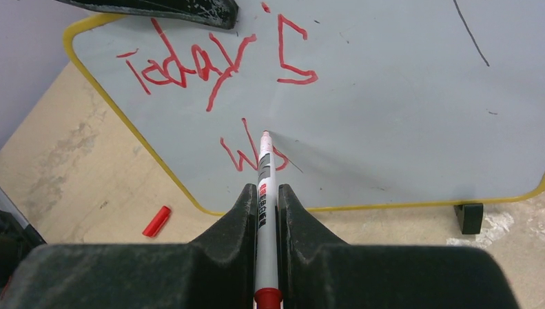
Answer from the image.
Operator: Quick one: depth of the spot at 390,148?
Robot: roughly 20.6 cm
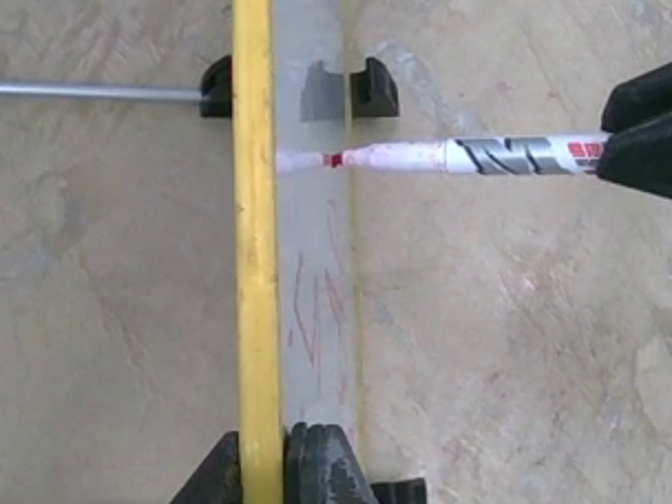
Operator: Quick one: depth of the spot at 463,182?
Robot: roughly 38.0 cm
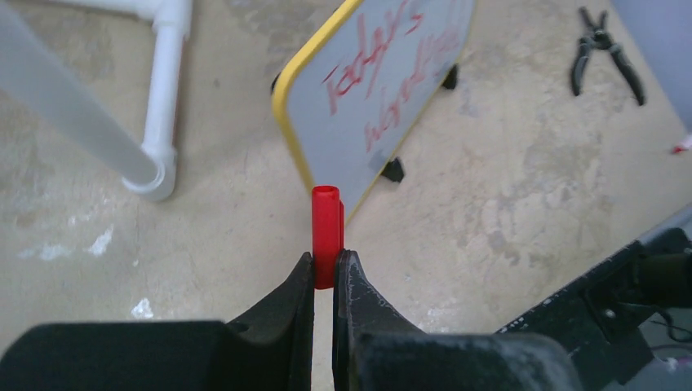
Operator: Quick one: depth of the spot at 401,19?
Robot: roughly 23.6 cm
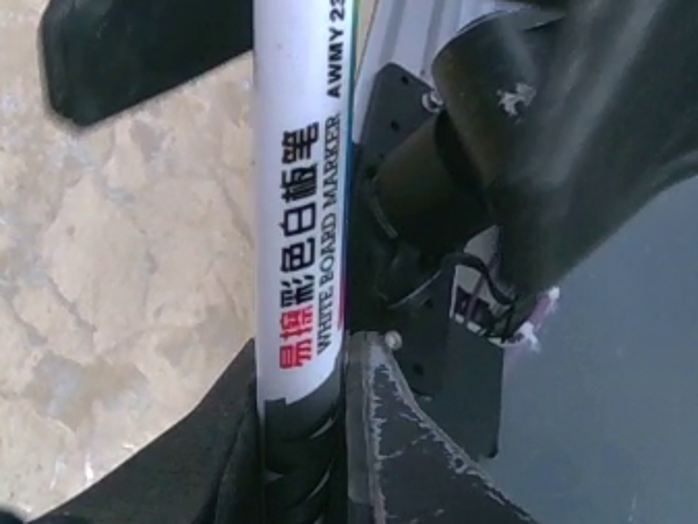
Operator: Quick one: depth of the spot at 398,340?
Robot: roughly 42.7 cm
